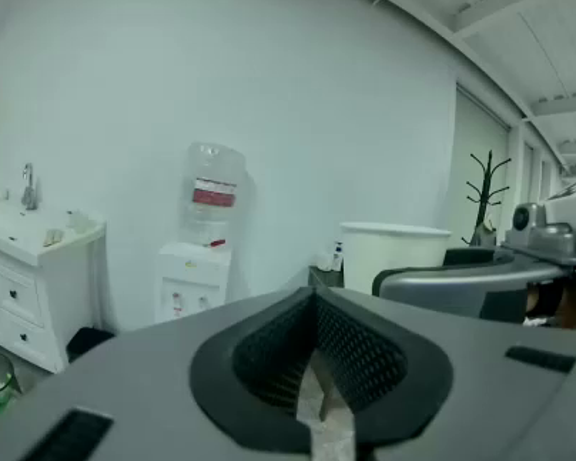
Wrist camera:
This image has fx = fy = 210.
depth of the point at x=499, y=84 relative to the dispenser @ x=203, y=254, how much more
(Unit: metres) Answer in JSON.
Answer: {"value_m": 0.42}
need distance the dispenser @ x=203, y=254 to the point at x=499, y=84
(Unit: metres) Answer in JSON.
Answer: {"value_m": 3.11}
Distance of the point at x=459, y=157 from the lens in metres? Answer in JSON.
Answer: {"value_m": 1.68}
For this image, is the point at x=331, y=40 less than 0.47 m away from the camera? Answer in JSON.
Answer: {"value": false}
